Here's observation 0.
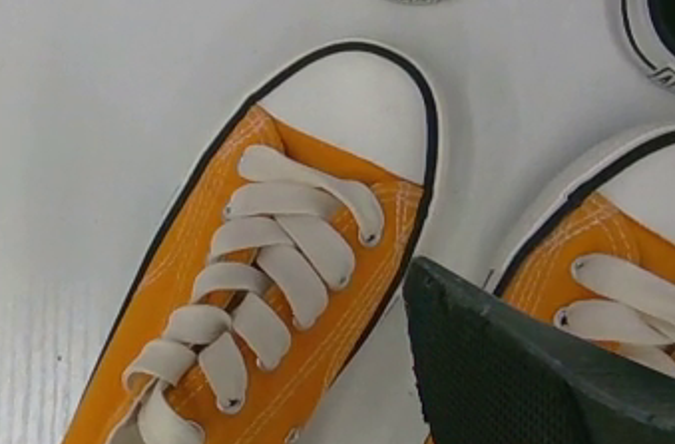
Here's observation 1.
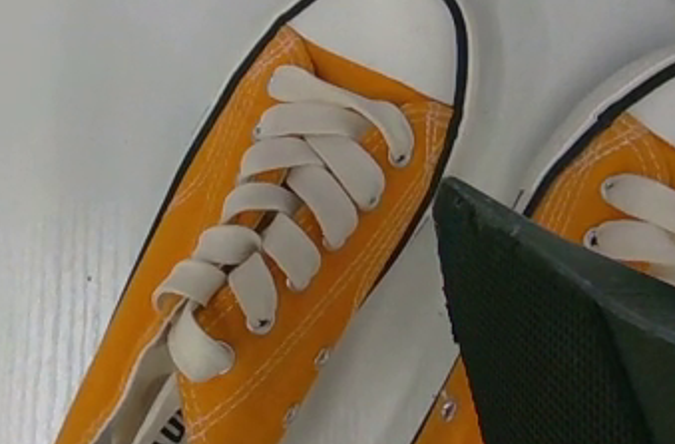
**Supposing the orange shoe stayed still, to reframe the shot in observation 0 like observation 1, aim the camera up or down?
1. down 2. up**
1. down

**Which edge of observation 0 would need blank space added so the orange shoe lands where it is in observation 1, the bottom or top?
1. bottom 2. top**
1. bottom

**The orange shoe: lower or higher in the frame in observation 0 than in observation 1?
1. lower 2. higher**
1. lower

